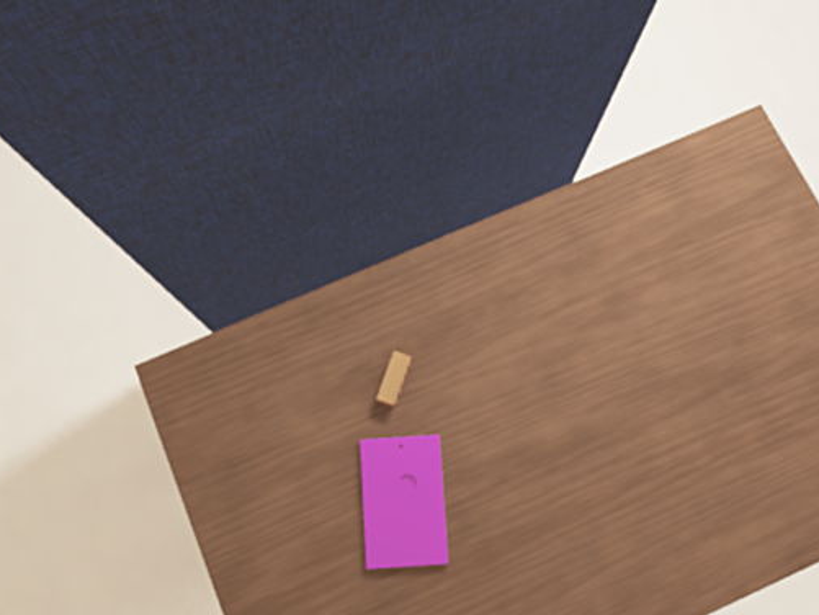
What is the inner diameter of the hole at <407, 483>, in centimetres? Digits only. 2.1
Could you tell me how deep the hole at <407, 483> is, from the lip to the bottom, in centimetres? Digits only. 0.3
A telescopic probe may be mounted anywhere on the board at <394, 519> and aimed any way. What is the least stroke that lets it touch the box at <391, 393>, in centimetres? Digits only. 3.6
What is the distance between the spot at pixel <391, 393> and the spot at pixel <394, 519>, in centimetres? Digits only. 14.1
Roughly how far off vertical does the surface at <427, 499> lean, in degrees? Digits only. 90
